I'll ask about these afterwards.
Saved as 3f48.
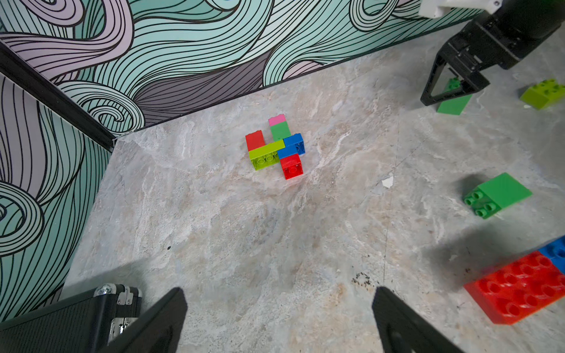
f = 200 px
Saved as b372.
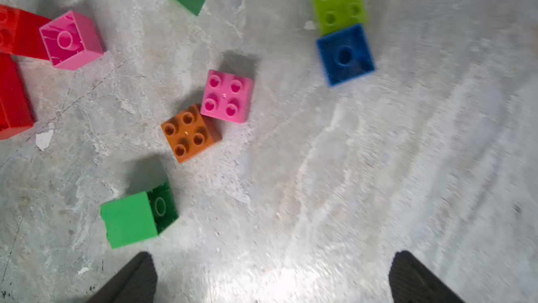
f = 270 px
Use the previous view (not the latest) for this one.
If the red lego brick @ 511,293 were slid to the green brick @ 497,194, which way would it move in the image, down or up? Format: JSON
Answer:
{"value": "up"}
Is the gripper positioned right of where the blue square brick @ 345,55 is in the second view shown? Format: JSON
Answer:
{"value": false}
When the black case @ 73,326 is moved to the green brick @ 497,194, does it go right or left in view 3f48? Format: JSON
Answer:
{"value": "right"}
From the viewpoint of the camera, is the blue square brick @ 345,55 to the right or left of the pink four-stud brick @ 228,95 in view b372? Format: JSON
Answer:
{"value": "right"}
